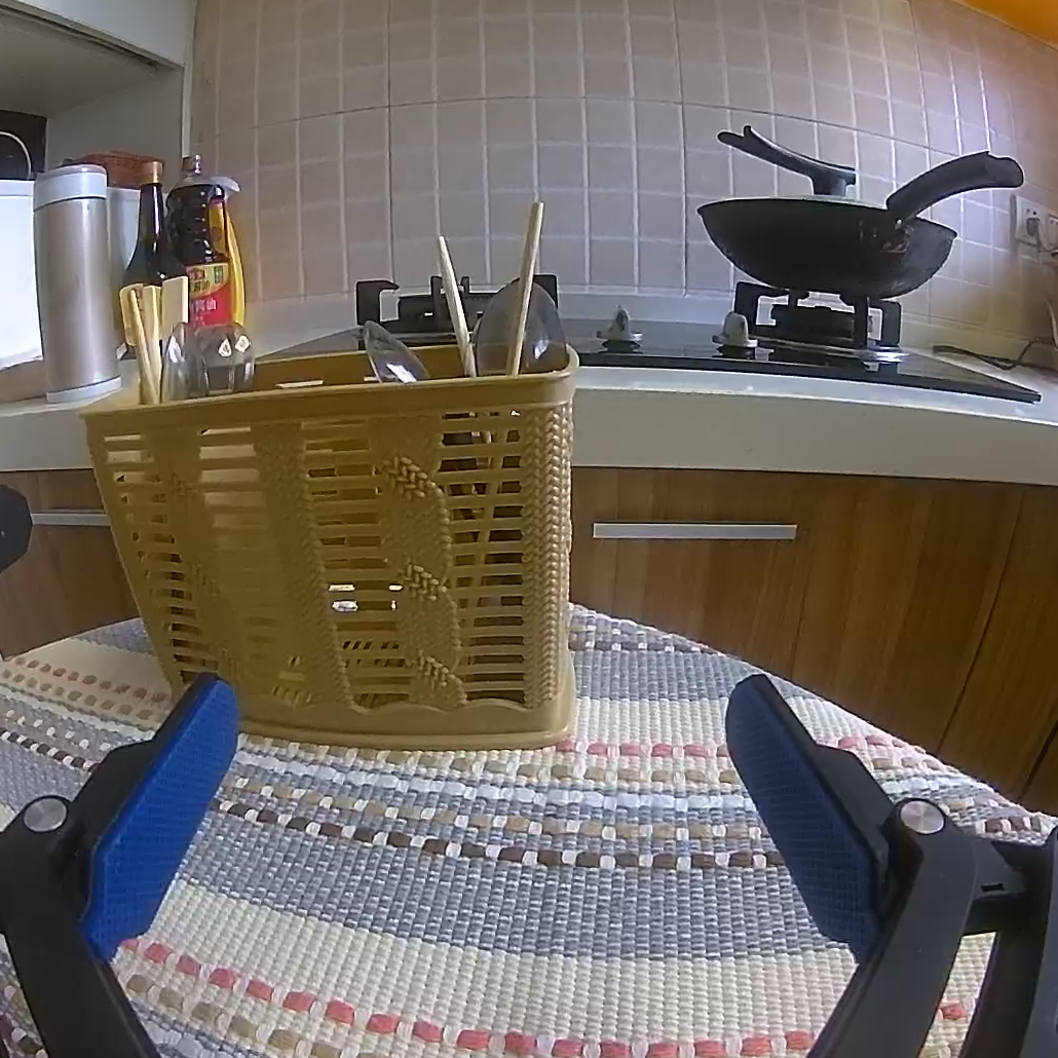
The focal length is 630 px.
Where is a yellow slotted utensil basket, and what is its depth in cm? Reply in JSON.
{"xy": [345, 556], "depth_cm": 21.2}
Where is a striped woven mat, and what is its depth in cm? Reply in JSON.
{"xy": [490, 895], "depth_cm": 17.7}
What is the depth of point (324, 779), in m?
0.229
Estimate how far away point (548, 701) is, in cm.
23.7
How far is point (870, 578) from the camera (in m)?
0.420
